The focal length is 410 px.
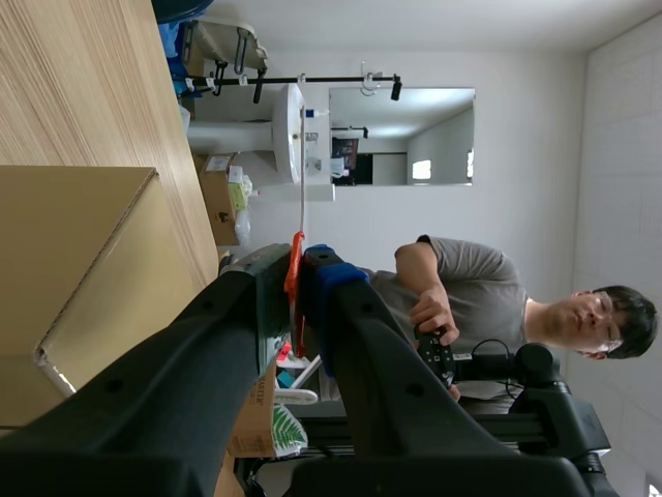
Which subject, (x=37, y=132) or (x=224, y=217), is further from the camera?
(x=224, y=217)

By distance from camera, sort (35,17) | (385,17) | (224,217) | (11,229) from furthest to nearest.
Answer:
(224,217) > (385,17) > (35,17) > (11,229)

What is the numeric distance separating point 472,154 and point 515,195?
0.369 metres

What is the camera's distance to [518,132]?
95.26 inches

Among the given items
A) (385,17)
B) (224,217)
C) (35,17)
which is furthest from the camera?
(224,217)

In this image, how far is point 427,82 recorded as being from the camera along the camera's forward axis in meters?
2.391

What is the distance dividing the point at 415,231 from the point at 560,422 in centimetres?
178.7

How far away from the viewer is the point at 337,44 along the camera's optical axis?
7.355 feet

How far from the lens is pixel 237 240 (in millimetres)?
2306

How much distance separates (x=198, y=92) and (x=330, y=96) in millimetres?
936

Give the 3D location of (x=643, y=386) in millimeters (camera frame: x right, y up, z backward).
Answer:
(1542, -706, -2002)

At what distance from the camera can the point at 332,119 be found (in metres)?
2.579

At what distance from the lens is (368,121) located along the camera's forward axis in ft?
8.526

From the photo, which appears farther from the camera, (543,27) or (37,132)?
(543,27)

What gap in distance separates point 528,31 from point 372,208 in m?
1.252

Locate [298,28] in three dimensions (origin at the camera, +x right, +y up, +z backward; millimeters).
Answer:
(-196, 1106, -2039)

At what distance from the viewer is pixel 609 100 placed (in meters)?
2.177

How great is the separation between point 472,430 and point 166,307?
16.2 centimetres

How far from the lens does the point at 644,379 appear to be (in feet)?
6.540

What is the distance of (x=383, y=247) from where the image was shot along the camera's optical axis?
8.411 feet

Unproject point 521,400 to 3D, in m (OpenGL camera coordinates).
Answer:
(0.415, -0.345, -0.899)

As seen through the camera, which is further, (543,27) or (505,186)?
(505,186)

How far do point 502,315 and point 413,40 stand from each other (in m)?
1.766
